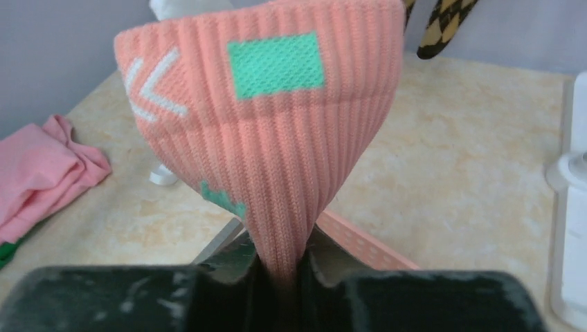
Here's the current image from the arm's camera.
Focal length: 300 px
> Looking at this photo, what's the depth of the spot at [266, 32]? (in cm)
6.4
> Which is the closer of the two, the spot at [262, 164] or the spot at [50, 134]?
spot at [262, 164]
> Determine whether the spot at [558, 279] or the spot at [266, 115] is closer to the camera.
spot at [266, 115]
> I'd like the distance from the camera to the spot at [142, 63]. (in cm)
6.8
